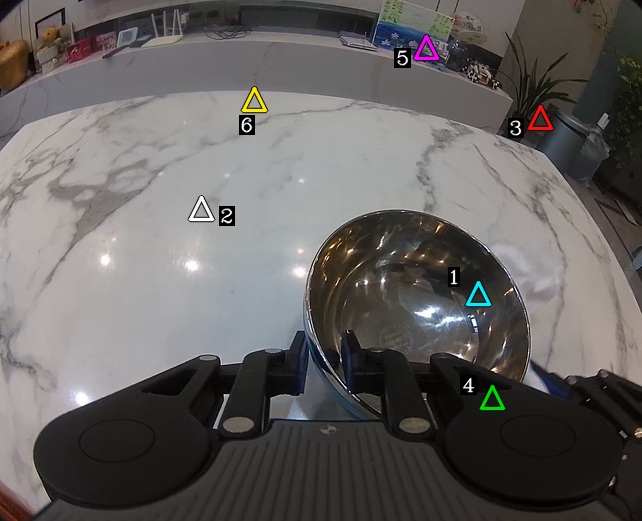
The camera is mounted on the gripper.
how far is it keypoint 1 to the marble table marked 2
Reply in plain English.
Best guess: 23.0cm.

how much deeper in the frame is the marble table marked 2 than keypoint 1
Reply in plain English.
Just about 7.3cm.

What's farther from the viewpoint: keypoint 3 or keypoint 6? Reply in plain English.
Looks like keypoint 3.

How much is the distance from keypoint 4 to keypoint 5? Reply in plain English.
It comes to 159.3cm.

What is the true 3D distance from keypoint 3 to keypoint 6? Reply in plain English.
Looks like 199.2cm.

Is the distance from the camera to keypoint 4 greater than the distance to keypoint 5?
no

